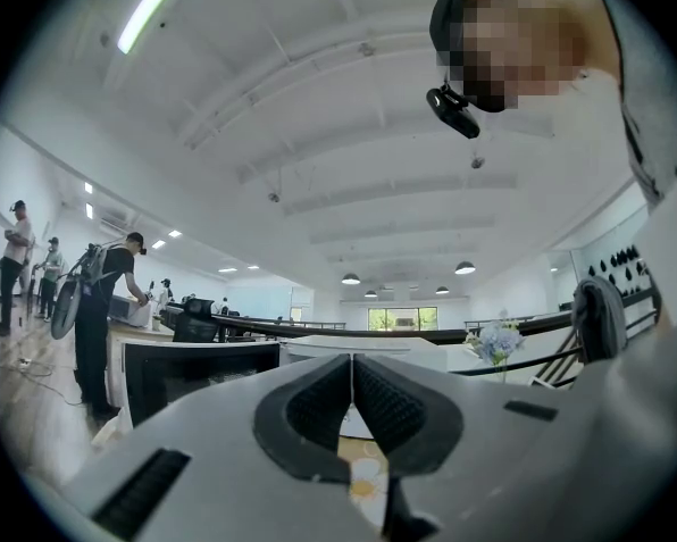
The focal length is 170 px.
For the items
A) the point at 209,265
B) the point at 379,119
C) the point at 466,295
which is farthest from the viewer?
the point at 466,295

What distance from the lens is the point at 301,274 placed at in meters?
5.04

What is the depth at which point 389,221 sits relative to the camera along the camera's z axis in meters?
4.27

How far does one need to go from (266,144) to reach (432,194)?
3318 mm

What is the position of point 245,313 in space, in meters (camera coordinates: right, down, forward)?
(-3.307, 1.505, 5.646)

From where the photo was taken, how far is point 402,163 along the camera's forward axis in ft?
8.41

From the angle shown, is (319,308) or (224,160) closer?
(224,160)

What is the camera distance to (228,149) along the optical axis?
223.1cm

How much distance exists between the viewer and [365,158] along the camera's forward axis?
8.430 feet

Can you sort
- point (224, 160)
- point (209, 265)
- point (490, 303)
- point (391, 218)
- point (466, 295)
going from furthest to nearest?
1. point (466, 295)
2. point (209, 265)
3. point (490, 303)
4. point (391, 218)
5. point (224, 160)

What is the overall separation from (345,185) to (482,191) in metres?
2.96

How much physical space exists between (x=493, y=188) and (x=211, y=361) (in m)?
4.47

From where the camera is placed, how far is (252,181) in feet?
9.81

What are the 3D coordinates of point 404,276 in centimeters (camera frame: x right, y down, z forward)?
(261.1, 23.1, 641.6)

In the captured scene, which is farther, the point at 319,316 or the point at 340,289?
the point at 340,289

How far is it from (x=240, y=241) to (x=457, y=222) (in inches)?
206.62

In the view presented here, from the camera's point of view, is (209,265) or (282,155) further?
(209,265)

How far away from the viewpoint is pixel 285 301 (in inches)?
221.61

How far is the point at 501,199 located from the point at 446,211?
4.459ft

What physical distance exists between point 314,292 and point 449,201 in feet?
15.58

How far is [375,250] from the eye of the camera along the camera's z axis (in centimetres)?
557.2

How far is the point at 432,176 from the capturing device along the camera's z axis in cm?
275.4

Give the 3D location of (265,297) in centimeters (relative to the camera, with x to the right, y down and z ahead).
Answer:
(-256.0, 91.7, 571.4)
